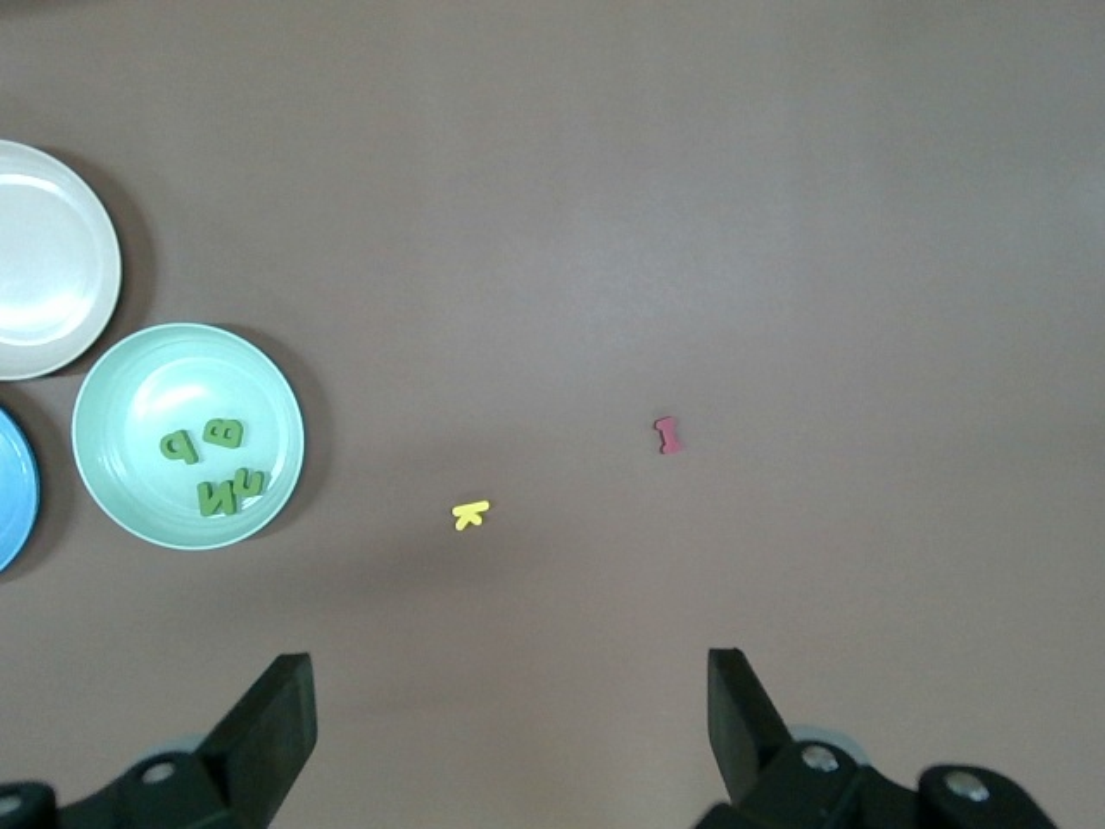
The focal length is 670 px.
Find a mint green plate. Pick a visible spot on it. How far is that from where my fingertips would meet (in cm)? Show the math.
Where the fingertips would meet: at (512, 660), depth ≈ 16.4 cm
Mint green plate: at (182, 392), depth ≈ 58.9 cm
Ahead = object depth - fingertip depth = 58.9 - 16.4 = 42.5 cm
Right of the fingertips ≈ -32.1 cm
Down from the fingertips ≈ -8.1 cm
Straight-line distance = √(ahead² + right² + down²) = √(42.5² + (-32.1)² + (-8.1)²) = 53.9 cm
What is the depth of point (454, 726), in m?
0.636
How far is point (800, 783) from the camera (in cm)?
9.8
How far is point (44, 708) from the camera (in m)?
0.618
